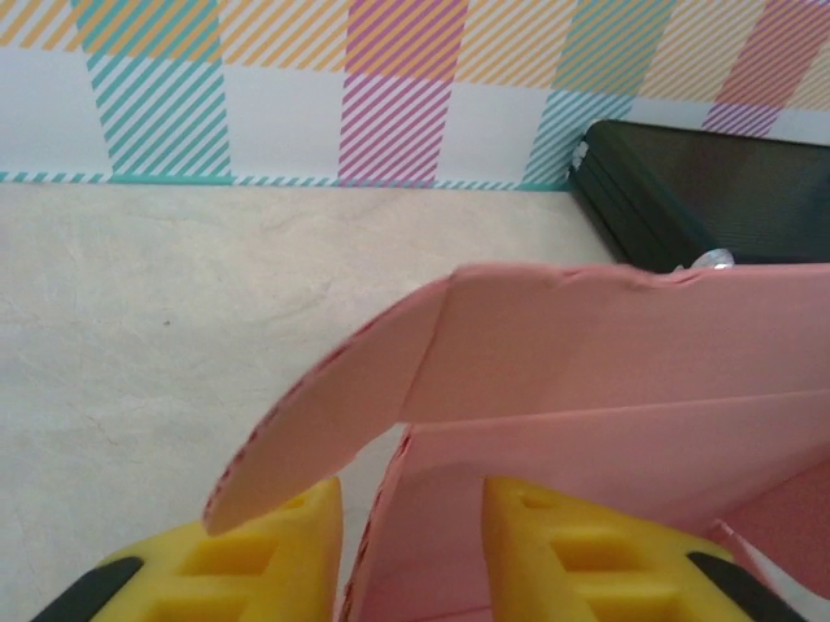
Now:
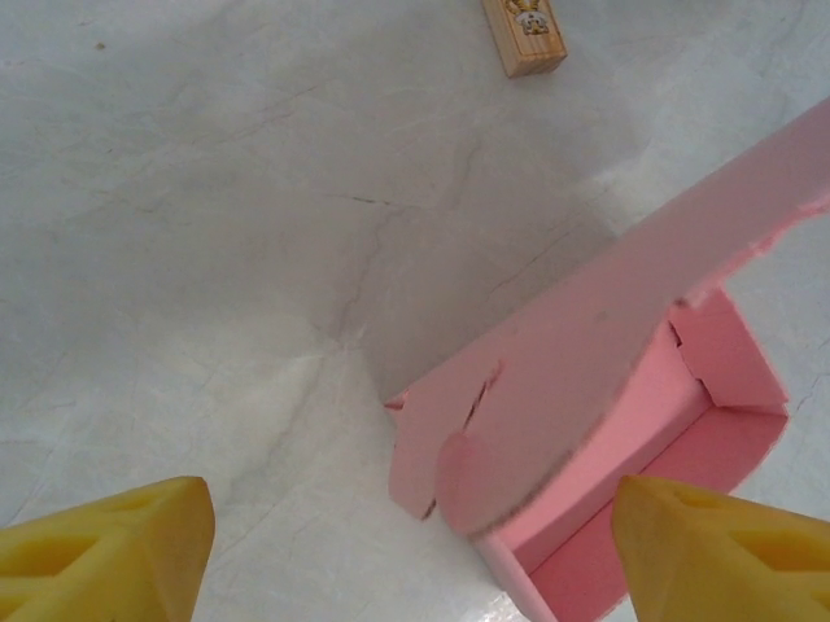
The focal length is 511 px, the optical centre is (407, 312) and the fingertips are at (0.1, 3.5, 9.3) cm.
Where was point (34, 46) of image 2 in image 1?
[122, 315]
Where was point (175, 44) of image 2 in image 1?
[220, 332]
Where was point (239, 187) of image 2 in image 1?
[204, 445]
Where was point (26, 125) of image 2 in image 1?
[75, 359]
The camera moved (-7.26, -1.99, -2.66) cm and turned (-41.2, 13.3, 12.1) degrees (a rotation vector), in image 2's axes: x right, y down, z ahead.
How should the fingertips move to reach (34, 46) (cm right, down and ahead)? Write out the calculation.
Same point in image 1: (122, 315)
Lens distortion: small
Without the rotation = (122, 315) rotated by (41.2, -13.3, -12.1) degrees = (-225, -54)
Disparity in x = -225 - 34 = -259 px
Pixels from centre = -225 - 407 = -632 px
Depth = (focal length * move right - pixels from centre * move ahead) / disparity = (511 * (-7.26) - (-632) * (-2.66)) / (-259) = (-3709.86 - 1681.12) / (-259) = -5390.98 / (-259) = 20.8 cm
Right of the camera ≈ -15.4 cm
Down from the camera ≈ -11.0 cm
Offset = (right, down, depth) - fingertips = (-15.4, -11.0, 20.8) - (0.1, 3.5, 9.3) = (-15.5, -14.5, 11.5) cm
Would closing now pinch that exact spot? no
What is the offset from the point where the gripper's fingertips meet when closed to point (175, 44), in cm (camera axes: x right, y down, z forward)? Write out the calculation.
Same point in image 1: (220, 332)
Lens distortion: small
Without the rotation = (220, 332) rotated by (41.2, -13.3, -12.1) degrees = (-46, -48)
Disparity in x = -46 - 175 = -221 px
Pixels from centre = -46 - 407 = -453 px
Depth = (focal length * move right - pixels from centre * move ahead) / disparity = (511 * (-7.26) - (-453) * (-2.66)) / (-221) = (-3709.86 - 1204.98) / (-221) = -4914.84 / (-221) = 22.2 cm
Right of the camera ≈ -10.2 cm
Down from the camera ≈ -11.8 cm
Offset = (right, down, depth) - fingertips = (-10.2, -11.8, 22.2) - (0.1, 3.5, 9.3) = (-10.3, -15.3, 12.9) cm
Would closing now pinch that exact spot? no
